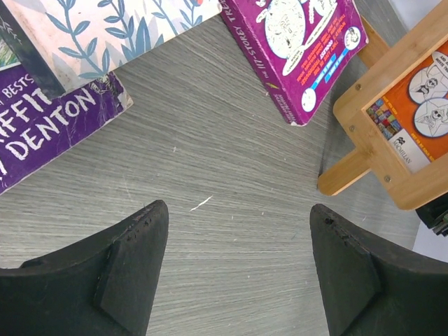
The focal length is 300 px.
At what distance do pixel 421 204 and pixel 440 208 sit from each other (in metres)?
0.115

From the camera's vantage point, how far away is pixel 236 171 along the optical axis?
285mm

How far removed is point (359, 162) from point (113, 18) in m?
0.287

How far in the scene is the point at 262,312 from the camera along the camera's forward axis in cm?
35.5

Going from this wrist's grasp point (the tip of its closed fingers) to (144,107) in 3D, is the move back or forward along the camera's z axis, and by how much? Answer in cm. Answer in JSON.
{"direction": "forward", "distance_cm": 6.8}

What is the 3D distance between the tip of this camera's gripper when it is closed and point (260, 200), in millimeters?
169

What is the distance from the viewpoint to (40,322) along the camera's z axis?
0.060 m

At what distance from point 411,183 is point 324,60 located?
0.151 metres

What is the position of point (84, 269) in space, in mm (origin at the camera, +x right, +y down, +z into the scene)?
(-32, 24, 72)

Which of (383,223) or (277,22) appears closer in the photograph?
(277,22)

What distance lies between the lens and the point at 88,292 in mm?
73

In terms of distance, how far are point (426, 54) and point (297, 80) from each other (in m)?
0.133

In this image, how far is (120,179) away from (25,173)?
6.5 centimetres

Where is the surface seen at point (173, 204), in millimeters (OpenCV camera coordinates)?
(-41, 29, 247)

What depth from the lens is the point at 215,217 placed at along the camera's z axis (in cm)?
27.9

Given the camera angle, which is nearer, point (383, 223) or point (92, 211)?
point (92, 211)

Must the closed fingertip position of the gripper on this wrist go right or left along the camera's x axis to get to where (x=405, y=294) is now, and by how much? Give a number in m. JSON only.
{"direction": "right", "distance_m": 0.030}

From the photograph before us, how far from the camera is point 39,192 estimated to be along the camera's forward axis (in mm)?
186

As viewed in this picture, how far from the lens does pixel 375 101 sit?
0.322m

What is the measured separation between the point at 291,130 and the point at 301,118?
3.3 cm

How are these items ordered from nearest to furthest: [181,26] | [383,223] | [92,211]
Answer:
[181,26] → [92,211] → [383,223]

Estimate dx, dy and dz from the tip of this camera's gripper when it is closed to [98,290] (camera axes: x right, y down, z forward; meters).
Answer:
(-0.039, 0.012, -0.071)

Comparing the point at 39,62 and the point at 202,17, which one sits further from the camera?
the point at 202,17

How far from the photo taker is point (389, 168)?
1.011 feet

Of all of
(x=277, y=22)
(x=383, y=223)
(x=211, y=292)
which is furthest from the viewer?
(x=383, y=223)

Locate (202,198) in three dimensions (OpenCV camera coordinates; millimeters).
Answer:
(-18, 27, 265)

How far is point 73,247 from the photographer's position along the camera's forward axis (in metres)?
0.090
